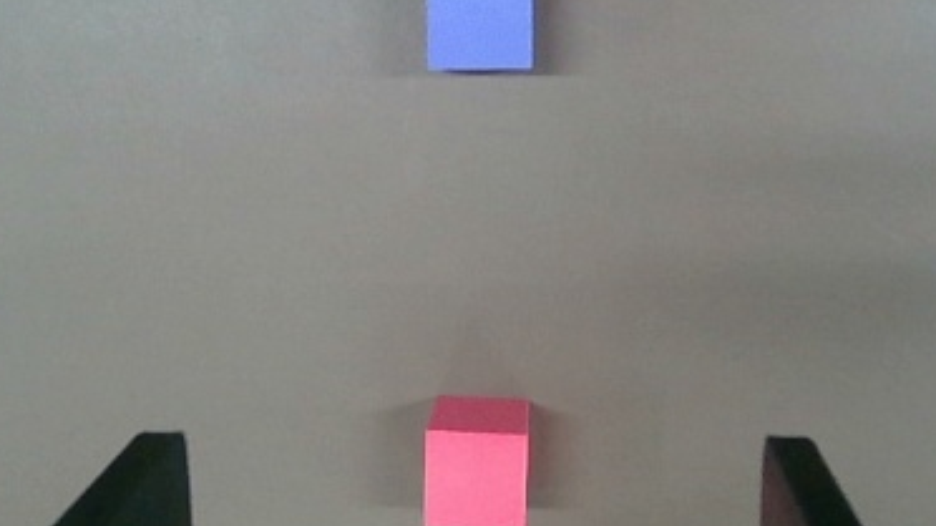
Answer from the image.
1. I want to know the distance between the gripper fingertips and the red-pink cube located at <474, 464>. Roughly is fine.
44 cm.
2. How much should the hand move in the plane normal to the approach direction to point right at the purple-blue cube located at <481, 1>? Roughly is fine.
2 cm left and 10 cm up.
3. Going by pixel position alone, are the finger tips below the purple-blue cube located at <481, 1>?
Yes.
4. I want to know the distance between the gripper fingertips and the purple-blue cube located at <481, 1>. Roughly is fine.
42 cm.
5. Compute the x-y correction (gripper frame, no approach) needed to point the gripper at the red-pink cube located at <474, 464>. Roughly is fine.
3 cm left and 18 cm down.
